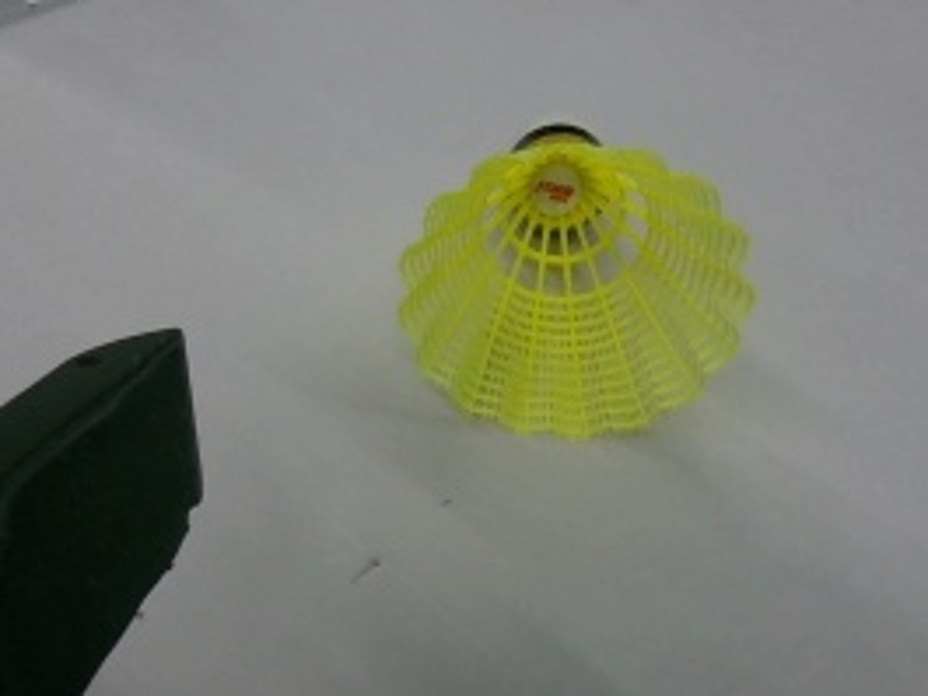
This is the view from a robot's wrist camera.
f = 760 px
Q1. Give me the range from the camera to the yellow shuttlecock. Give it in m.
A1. About 0.177m.

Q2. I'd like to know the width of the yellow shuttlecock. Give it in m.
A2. Roughly 0.063m.

